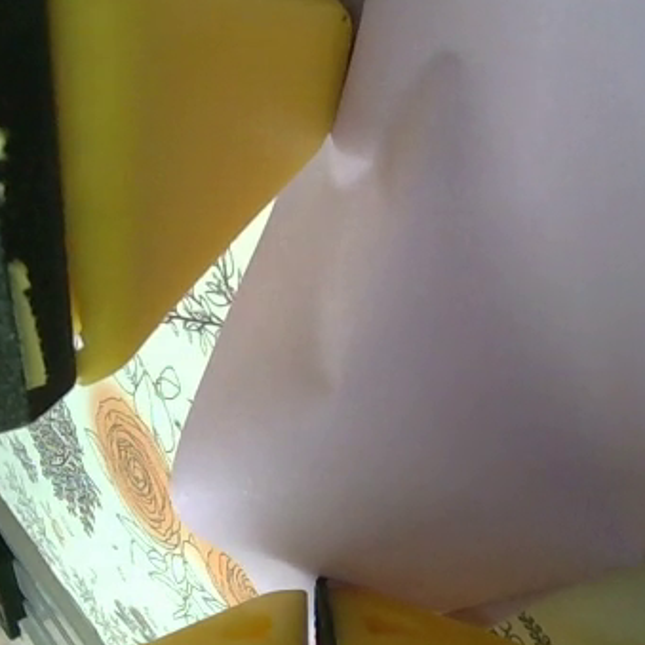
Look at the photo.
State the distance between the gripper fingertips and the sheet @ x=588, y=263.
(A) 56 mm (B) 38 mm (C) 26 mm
(A) 56 mm

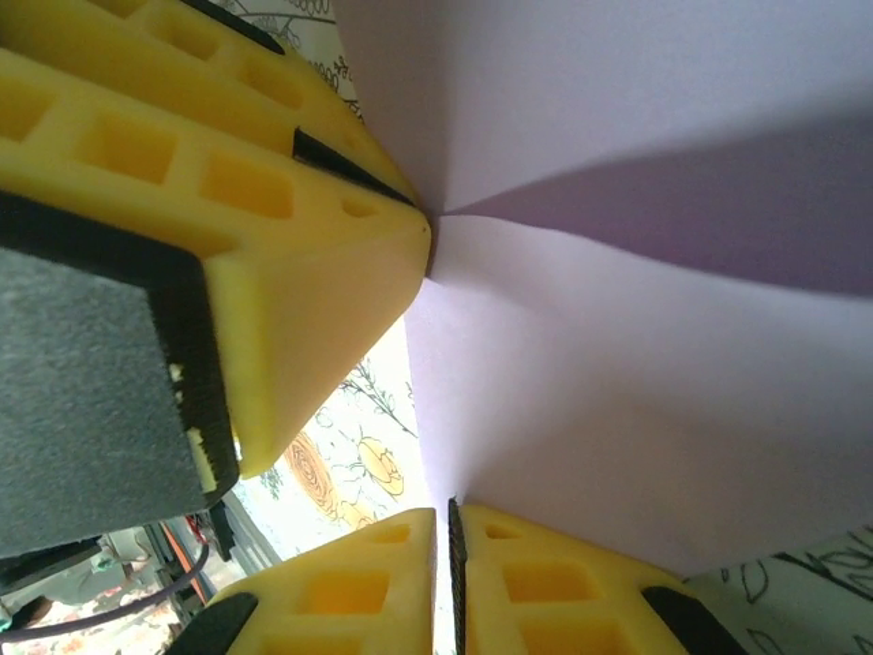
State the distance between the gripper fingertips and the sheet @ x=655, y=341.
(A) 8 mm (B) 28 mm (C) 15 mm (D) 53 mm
(D) 53 mm

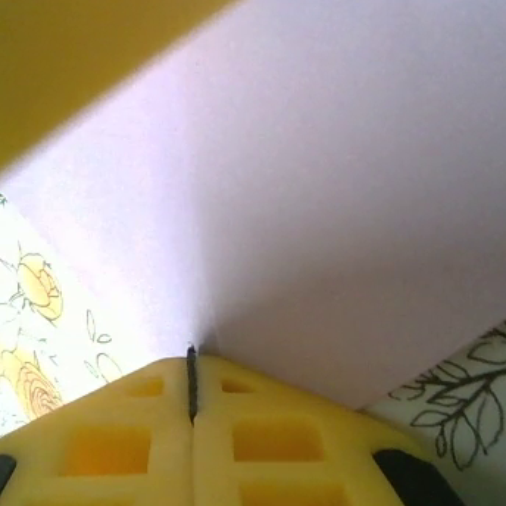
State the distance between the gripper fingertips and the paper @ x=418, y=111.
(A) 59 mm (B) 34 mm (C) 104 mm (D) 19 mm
(A) 59 mm

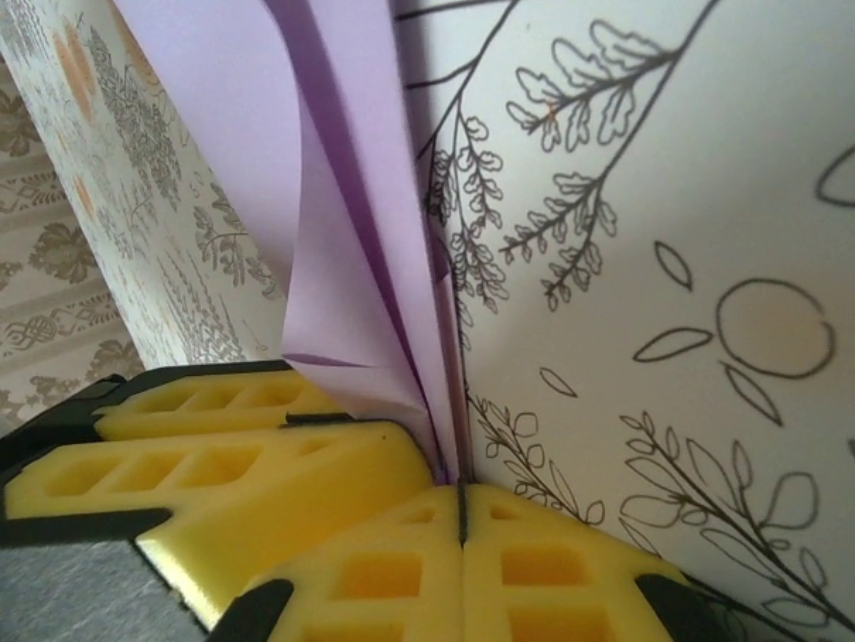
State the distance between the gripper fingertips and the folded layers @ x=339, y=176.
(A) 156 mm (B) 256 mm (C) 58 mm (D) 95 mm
(C) 58 mm

